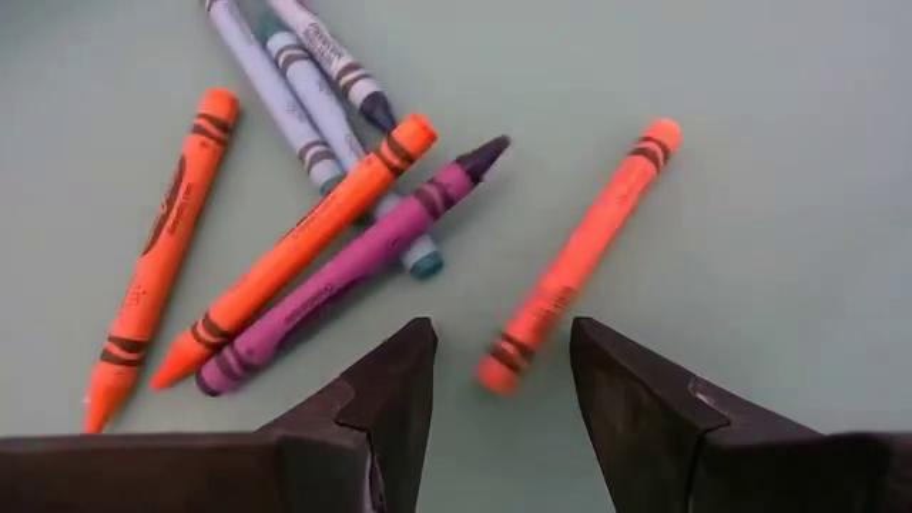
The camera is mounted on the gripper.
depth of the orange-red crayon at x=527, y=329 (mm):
108
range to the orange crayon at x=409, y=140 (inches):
4.3
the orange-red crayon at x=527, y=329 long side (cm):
8.2
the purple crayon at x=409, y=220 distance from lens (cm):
10.7
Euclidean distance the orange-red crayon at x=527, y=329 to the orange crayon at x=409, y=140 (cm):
5.2
